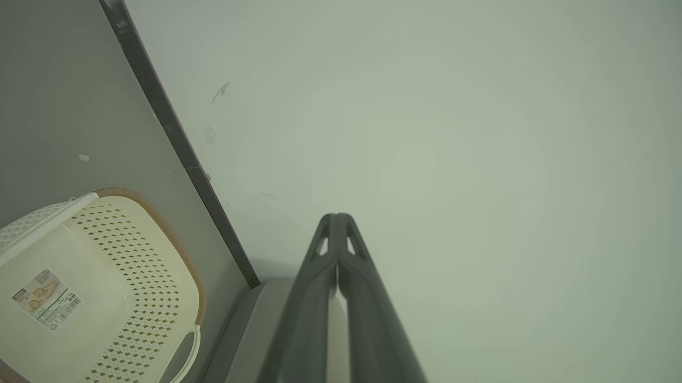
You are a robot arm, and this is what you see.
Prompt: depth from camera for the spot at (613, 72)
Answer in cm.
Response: 37cm

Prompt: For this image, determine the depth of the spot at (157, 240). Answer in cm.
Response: 41cm

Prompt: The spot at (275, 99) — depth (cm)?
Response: 52cm

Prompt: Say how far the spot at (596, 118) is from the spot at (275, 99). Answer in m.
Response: 0.57m

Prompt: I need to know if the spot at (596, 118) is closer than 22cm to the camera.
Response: no

